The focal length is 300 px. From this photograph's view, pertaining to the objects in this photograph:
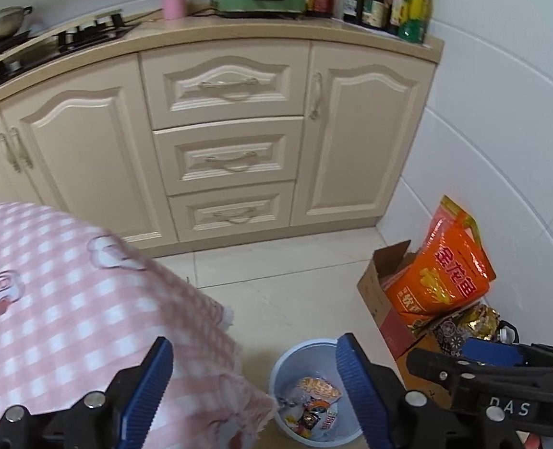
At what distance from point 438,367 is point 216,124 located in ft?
2.38

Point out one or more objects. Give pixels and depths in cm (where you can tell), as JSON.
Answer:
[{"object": "pink checked tablecloth", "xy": [58, 318], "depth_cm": 15.4}, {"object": "light blue bin", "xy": [279, 378]}, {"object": "orange bag", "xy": [447, 275], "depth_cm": 74.0}]

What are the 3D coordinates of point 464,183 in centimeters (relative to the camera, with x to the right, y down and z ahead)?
(54.4, -13.5, 72.8)

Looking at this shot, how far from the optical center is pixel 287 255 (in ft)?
3.63

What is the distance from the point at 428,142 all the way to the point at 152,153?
83.1 centimetres

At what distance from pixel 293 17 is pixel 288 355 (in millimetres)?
872

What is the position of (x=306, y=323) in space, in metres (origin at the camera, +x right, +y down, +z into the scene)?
(0.099, 0.319, 0.920)

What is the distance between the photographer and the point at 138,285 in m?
0.19

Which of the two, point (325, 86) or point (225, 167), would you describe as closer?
point (325, 86)

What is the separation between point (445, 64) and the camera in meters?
0.68

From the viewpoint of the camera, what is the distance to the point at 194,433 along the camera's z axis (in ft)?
0.41

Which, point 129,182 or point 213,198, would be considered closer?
point 129,182

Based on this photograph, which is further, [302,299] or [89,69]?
[302,299]

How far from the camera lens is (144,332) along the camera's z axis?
0.520ft

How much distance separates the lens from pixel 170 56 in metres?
0.57

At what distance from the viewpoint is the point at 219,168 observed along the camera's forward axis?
83.3 centimetres

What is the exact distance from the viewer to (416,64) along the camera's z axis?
707mm

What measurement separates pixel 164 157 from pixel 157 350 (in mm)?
744
